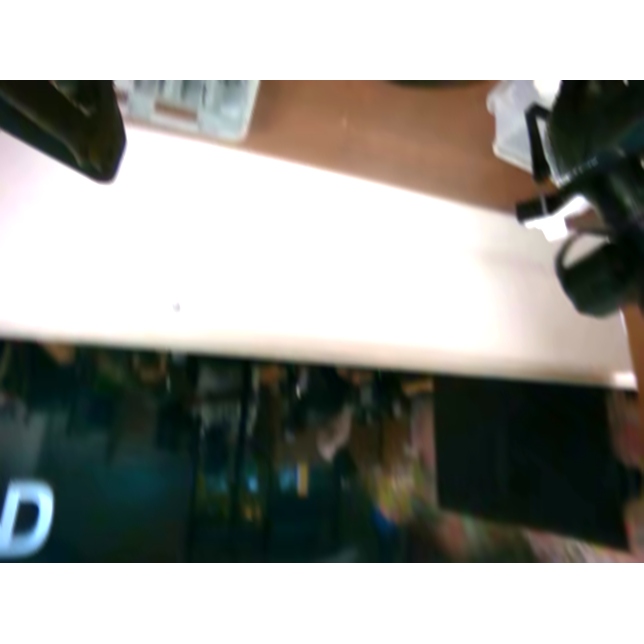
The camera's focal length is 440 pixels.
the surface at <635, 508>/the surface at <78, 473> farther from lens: the surface at <635, 508>
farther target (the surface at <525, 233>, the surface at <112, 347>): the surface at <525, 233>
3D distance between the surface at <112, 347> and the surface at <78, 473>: 193 mm
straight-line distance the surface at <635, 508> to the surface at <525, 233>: 666 mm
